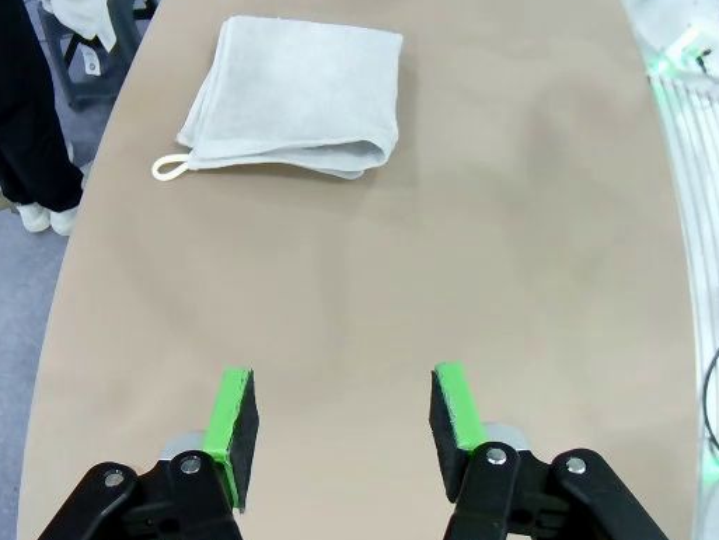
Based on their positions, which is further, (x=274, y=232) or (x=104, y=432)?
(x=274, y=232)

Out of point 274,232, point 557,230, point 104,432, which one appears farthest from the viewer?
point 557,230

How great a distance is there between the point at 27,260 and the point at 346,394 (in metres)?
1.310

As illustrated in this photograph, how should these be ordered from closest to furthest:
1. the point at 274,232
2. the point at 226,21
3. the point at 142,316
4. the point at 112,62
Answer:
1. the point at 142,316
2. the point at 274,232
3. the point at 226,21
4. the point at 112,62

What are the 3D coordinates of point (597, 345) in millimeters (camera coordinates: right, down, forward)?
(213, 68, 418)

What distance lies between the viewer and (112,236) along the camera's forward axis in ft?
1.331

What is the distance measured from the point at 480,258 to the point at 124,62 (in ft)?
4.217

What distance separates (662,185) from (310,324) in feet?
1.327

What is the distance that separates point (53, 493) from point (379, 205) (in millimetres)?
370

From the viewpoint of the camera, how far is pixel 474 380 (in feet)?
1.305

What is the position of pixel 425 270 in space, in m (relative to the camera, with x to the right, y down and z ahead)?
(0.055, 0.000, 0.424)

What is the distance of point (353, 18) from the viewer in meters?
0.513

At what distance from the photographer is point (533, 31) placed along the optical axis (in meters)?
0.538

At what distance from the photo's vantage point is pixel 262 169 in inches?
17.37

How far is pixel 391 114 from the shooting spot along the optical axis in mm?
466

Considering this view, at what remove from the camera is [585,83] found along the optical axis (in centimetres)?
51.9

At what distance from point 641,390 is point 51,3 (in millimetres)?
1493

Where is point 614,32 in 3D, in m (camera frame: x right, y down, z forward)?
(0.340, -0.309, 0.560)

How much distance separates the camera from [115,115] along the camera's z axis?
44.5 centimetres

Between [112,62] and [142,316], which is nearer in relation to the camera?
[142,316]

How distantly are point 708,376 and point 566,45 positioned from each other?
1.546 ft

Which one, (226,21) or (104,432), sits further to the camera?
(226,21)

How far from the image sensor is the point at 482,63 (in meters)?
0.509
